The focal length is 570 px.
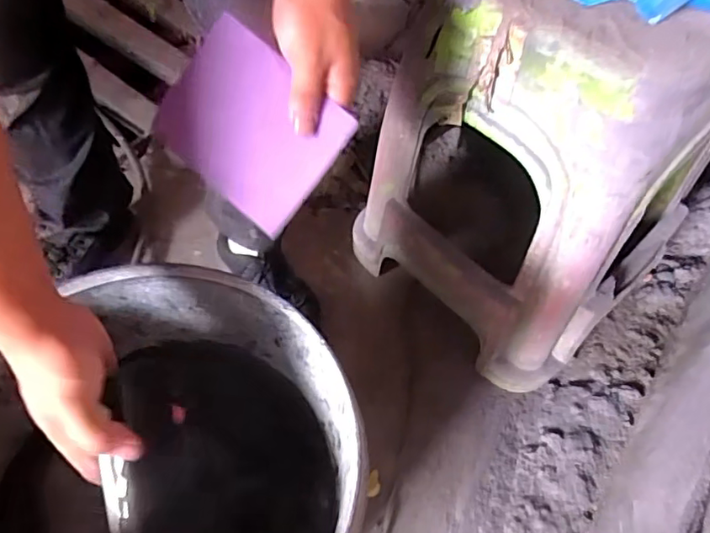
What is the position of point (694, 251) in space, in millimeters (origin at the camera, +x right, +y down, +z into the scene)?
(569, -25, 951)

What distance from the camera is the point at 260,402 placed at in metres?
0.577

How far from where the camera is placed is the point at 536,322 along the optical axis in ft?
2.324

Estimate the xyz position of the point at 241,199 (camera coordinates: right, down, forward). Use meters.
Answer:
(-0.091, -0.053, 0.452)

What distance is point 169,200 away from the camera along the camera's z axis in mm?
988

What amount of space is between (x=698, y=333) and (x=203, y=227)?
2.495 ft

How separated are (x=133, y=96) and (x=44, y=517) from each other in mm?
829

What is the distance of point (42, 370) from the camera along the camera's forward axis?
0.347 meters

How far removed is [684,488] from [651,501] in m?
0.063

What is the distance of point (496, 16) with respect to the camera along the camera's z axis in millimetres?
507

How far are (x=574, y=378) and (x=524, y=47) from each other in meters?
0.525

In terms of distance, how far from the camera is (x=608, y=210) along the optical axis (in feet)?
1.787

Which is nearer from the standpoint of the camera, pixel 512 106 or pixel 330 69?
pixel 330 69

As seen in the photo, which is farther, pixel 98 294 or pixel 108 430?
pixel 98 294

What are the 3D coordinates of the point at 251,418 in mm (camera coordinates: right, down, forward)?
(-105, 154, 568)

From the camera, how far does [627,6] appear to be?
0.493 m

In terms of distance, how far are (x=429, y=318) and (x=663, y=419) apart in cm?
35.2

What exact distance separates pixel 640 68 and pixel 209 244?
68.6 cm

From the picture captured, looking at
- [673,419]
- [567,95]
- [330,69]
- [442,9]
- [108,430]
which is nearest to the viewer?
[108,430]

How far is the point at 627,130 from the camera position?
1.592 ft

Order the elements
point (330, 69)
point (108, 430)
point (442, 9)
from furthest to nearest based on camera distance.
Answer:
point (442, 9) > point (330, 69) > point (108, 430)

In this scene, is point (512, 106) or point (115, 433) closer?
point (115, 433)

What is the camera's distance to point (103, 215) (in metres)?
0.808
